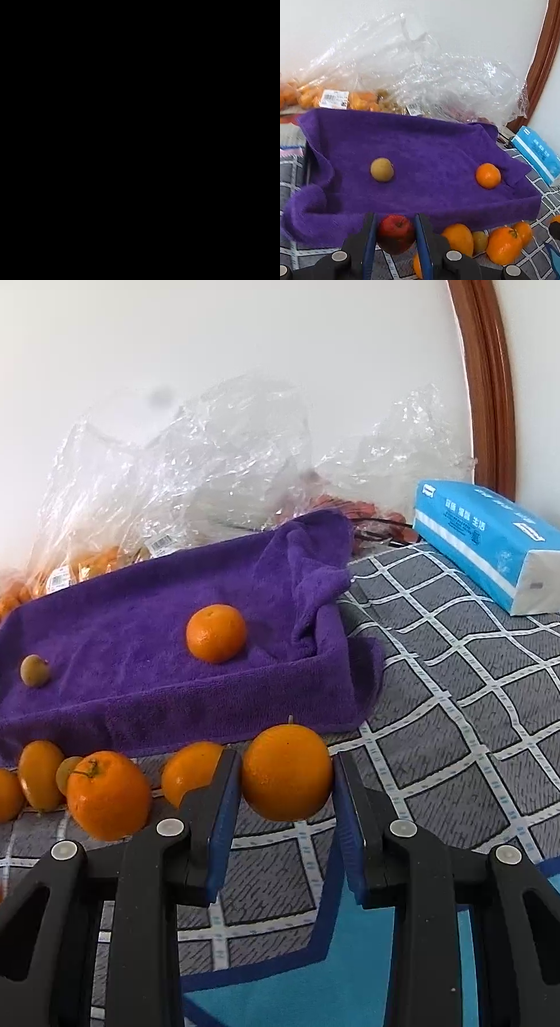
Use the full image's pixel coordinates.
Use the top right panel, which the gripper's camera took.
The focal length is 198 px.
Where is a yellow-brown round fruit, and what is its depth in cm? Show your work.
Pixel: (382, 170)
Opposite edges: (369, 170), (394, 170)
Apparent size = 394 - 369 = 25 px
Physical size: about 2.8 cm
Depth = focal length * physical size / apparent size = 198 * 2.8 / 25 = 22.2 cm
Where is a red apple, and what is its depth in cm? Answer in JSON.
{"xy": [396, 233], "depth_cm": 10.4}
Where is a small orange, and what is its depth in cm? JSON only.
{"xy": [488, 175], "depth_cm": 26.9}
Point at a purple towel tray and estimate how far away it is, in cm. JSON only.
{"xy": [430, 144], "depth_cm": 33.9}
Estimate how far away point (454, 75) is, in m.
0.351
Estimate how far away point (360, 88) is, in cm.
35.9
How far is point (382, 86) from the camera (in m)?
0.381
